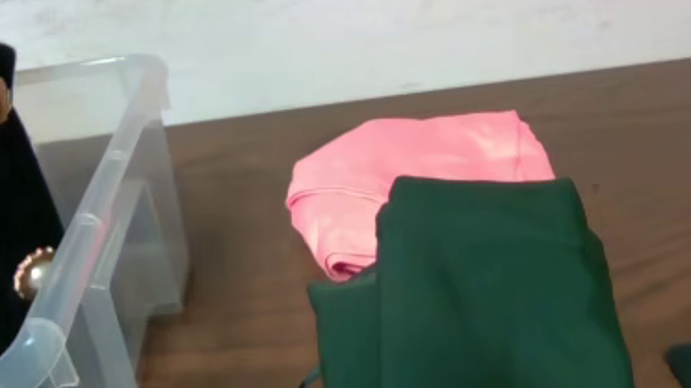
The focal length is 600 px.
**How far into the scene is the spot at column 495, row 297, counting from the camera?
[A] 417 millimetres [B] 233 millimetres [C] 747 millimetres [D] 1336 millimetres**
B

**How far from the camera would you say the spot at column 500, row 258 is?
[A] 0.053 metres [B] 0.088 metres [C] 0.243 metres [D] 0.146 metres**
C

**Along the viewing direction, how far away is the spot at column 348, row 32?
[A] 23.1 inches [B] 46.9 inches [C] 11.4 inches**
A

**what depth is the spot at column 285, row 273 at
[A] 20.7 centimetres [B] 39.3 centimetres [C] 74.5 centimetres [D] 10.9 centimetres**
B

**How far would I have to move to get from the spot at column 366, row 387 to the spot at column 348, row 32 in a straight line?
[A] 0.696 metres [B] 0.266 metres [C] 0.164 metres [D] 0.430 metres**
D

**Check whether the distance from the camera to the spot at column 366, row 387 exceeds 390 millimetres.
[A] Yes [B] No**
B

